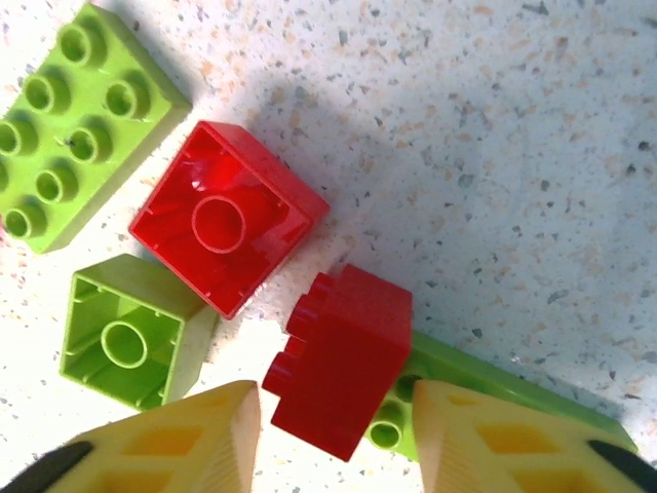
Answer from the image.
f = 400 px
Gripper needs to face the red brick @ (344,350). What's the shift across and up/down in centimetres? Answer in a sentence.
Correction is 0.1 cm to the right and 1.9 cm up.
